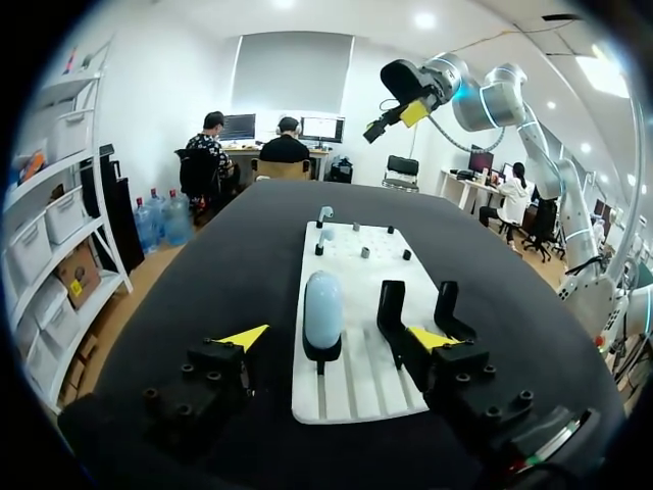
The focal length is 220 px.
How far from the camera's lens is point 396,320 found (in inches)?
6.64

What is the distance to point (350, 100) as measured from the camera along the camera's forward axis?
228.8 centimetres

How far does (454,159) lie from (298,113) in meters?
2.186

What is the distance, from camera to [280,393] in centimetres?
12.4

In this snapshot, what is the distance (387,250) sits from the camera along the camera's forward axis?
1.003 feet

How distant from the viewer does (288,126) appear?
62.37 inches

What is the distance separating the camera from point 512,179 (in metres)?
1.744

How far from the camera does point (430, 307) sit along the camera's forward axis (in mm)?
207

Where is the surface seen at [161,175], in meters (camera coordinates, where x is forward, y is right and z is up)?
(1.596, -1.837, 0.777)

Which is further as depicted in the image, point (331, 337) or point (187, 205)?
point (187, 205)

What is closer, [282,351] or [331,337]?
[331,337]

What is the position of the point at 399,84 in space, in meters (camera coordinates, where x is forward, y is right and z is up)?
(0.279, 0.108, 0.284)

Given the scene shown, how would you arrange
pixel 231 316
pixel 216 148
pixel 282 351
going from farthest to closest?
pixel 216 148 > pixel 231 316 > pixel 282 351

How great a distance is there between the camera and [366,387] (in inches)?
5.02

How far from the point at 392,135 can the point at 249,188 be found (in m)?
2.590

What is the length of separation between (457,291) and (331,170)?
258.9cm

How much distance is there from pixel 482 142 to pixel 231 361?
3.543m

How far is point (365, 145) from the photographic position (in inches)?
101.45

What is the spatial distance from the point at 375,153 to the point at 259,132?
61.86 inches

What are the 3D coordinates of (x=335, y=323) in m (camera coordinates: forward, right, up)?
(0.130, -0.001, -0.046)

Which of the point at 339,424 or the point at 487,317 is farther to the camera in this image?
the point at 487,317

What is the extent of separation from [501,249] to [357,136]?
2.591 m

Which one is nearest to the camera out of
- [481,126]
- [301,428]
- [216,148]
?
[301,428]
